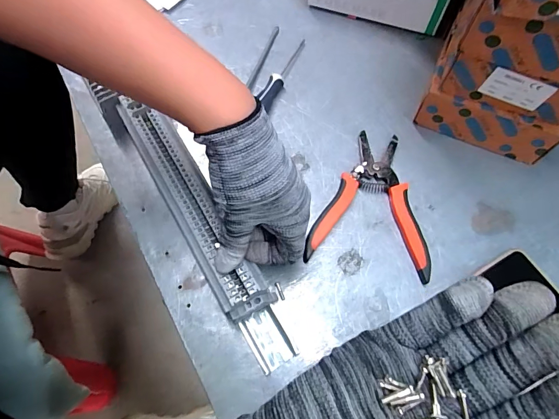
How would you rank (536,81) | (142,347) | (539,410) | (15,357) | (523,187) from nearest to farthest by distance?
(539,410) < (536,81) < (523,187) < (15,357) < (142,347)

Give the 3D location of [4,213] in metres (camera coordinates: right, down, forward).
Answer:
(-0.645, 0.009, 0.855)

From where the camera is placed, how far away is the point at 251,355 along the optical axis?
0.330m

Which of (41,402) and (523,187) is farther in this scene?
(41,402)

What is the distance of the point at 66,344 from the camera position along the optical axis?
0.750 meters

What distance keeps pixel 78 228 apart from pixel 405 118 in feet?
2.142

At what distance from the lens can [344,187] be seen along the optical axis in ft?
1.247

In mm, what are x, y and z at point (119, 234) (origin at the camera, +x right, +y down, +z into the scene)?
(-360, 57, 818)

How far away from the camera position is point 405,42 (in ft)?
1.562

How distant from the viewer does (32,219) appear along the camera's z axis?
2.926 ft

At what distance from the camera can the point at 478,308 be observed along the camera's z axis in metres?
0.179

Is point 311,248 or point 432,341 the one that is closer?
point 432,341

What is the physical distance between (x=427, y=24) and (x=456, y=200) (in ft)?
0.781

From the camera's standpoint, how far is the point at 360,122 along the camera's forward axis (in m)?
0.425

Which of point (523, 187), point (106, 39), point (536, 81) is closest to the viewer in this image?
point (106, 39)

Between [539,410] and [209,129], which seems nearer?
[539,410]

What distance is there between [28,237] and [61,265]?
3.50 inches

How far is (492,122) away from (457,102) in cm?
4.2

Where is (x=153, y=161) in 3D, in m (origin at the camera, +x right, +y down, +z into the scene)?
(-0.123, -0.047, 0.356)

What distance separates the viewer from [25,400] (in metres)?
0.442

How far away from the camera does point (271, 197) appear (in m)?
0.264

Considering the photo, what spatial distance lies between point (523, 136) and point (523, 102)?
1.54 inches

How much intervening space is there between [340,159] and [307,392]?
10.81 inches
